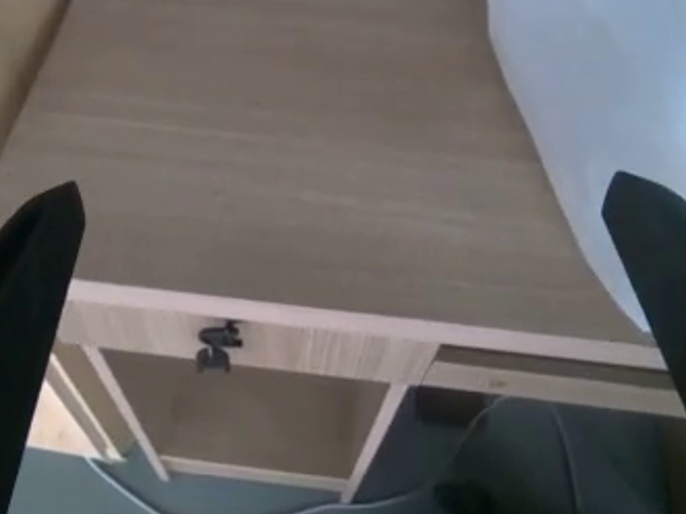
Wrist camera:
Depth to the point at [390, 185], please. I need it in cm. I'd say 47.7 cm.
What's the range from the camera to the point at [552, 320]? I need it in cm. 43.6 cm, roughly.
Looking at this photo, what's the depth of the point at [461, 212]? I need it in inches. Around 18.6 in.
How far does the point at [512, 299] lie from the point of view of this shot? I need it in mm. Depth: 440 mm.
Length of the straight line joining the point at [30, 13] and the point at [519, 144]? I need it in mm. Somewhere around 381 mm.
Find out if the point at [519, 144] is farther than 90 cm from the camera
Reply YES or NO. NO.
